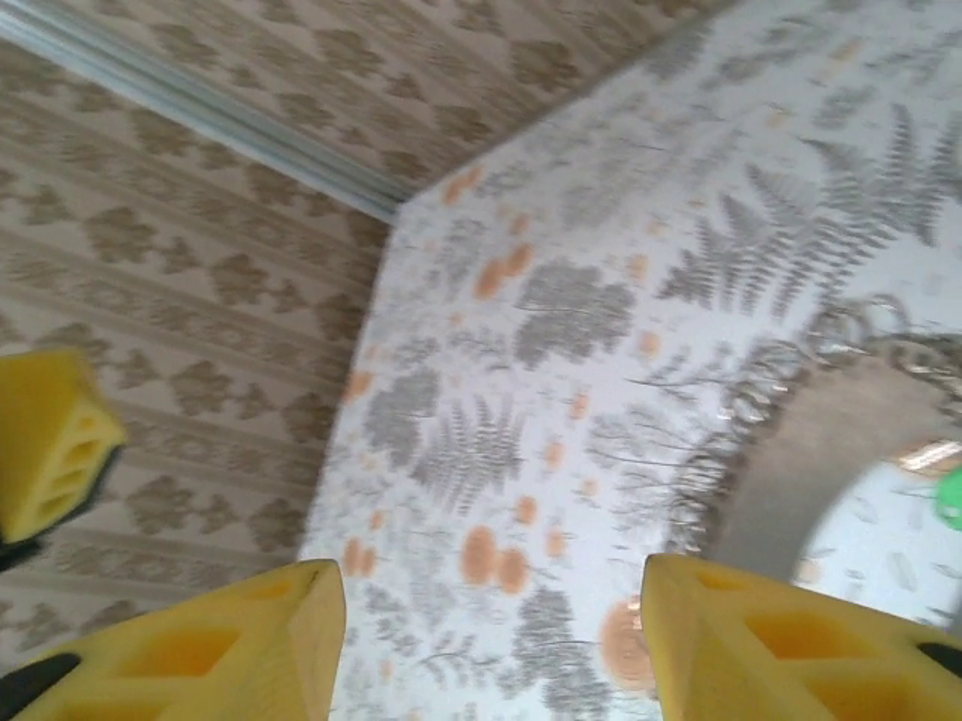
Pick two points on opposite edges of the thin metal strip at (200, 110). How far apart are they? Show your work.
True span ~ 5.4 cm
Endpoints: (192, 128), (212, 87)
Span in pixels = sqrt((212 - 192)**2 + (128 - 87)**2) = 46 px
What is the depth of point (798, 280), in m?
0.28
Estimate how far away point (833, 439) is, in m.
0.25
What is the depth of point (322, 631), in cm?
8.3
